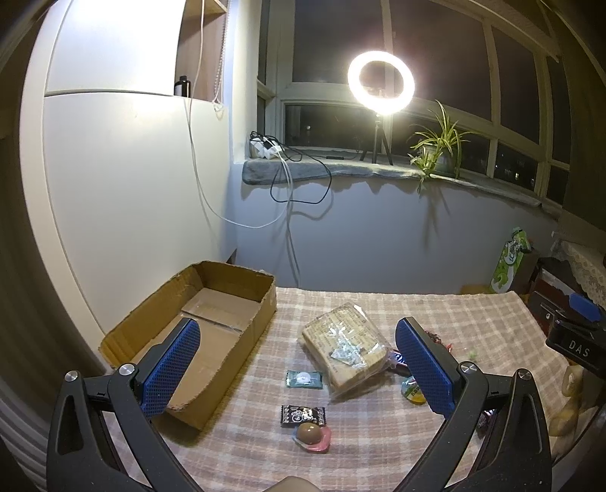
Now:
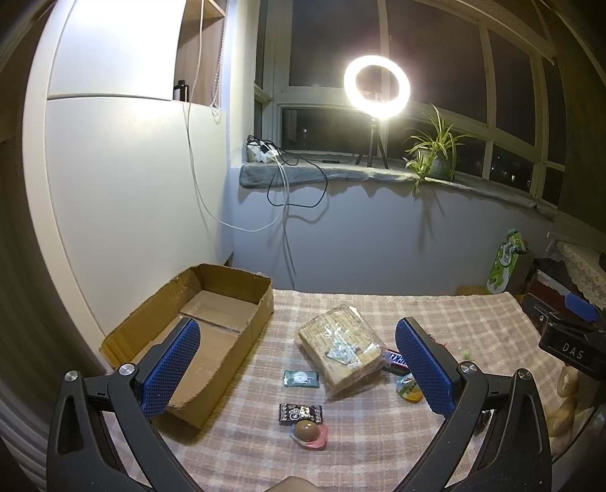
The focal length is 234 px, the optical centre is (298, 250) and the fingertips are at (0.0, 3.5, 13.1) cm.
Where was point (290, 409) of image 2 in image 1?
[293, 411]
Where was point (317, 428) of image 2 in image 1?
[320, 430]
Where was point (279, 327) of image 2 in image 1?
[282, 326]
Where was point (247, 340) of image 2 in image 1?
[250, 339]
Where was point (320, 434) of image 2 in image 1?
[323, 437]
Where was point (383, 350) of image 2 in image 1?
[388, 350]
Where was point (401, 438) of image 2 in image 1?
[406, 440]
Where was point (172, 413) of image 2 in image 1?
[172, 414]
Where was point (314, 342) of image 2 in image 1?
[317, 342]
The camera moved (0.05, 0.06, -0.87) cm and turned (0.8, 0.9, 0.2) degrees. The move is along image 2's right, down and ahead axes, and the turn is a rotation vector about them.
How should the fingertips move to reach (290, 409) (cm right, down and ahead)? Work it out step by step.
Match in image 1: (293, 411)
Lens distortion: too large to triangulate
Depth by eye ≈ 22.3 cm
Right of the camera ≈ -0.9 cm
Down from the camera ≈ 18.3 cm
From the fingertips = (right, down, depth) − fingertips = (-0.9, 18.3, 22.3) − (0.0, 3.5, 13.1) = (-0.9, 14.8, 9.2) cm
Between the fingers? no
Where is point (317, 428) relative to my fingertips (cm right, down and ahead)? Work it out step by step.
Match in image 1: (320, 430)
Lens distortion: too large to triangulate
Depth by eye ≈ 19.8 cm
Right of the camera ≈ 2.1 cm
Down from the camera ≈ 19.2 cm
From the fingertips = (right, down, depth) − fingertips = (2.1, 19.2, 19.8) − (0.0, 3.5, 13.1) = (2.1, 15.7, 6.7) cm
Between the fingers? no
